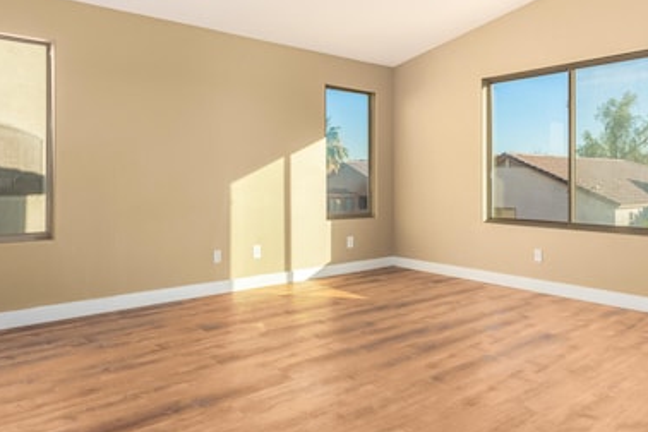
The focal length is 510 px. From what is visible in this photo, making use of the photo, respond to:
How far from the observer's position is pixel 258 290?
5.22 metres

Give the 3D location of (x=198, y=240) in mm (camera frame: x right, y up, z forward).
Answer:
(-1151, -213, 4946)

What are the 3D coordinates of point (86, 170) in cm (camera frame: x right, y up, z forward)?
(-190, 39, 434)

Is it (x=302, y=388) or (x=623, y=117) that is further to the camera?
(x=623, y=117)

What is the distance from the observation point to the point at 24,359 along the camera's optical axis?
3.43m

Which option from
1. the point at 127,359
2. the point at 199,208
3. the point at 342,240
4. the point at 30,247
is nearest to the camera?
the point at 127,359

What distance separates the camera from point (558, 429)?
2.27 metres

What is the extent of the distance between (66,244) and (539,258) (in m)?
4.16

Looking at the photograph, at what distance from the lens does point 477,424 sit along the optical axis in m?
2.34

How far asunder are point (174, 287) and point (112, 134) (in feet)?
4.74

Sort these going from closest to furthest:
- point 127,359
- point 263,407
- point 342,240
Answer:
point 263,407, point 127,359, point 342,240

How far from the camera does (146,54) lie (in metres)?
4.55

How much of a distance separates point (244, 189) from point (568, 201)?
10.4ft

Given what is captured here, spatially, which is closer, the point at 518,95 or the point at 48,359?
the point at 48,359

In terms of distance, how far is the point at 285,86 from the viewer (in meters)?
5.42

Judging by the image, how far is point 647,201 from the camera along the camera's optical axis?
410cm

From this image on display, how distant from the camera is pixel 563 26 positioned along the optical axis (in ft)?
14.7

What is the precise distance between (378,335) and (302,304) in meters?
1.10

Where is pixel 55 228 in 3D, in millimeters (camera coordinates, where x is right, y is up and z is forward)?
(-2071, -80, 4245)

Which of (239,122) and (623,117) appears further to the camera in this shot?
(239,122)

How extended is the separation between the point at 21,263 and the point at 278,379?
2.39 meters

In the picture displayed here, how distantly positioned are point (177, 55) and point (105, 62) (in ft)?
2.04

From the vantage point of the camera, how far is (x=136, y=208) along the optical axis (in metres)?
4.59
